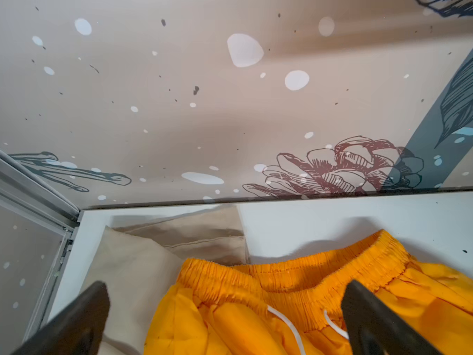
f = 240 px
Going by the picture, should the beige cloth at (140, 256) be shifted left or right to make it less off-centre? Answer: Right.
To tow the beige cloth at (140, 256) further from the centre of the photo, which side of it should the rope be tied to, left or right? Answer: Left.
